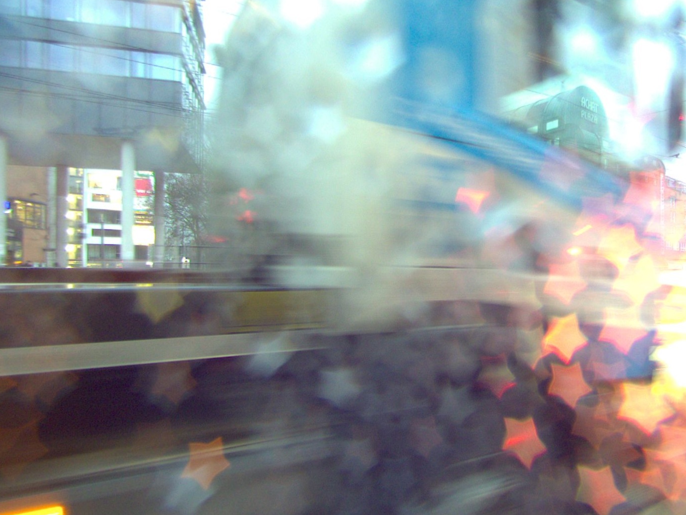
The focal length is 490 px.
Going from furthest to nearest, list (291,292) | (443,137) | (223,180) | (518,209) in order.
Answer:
(223,180)
(291,292)
(518,209)
(443,137)

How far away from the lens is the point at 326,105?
4.34 feet

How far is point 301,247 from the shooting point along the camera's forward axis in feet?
5.63

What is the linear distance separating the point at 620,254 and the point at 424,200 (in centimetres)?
124

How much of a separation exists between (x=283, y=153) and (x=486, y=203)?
28.1 inches

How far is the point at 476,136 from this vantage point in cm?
156

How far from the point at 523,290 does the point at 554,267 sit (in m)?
0.21

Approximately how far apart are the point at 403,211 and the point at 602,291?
1.14 m

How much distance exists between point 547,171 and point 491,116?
0.35m

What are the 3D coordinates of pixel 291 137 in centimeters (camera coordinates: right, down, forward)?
(-17, -38, 165)

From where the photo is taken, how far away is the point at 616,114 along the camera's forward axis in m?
2.19

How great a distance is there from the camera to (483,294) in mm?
1644

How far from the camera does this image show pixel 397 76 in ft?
4.67

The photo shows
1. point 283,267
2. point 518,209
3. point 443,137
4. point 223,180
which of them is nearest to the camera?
point 443,137

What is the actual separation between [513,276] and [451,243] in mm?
308

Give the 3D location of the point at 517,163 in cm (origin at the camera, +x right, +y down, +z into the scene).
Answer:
(62, -32, 172)

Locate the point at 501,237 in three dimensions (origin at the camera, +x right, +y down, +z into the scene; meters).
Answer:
(0.57, -0.07, 1.72)

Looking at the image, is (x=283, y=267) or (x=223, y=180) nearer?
(x=283, y=267)

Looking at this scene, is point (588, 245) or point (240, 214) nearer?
point (588, 245)

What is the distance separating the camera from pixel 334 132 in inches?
57.3

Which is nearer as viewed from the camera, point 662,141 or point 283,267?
point 283,267

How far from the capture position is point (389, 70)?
141 cm

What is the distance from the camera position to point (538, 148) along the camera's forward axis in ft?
5.86
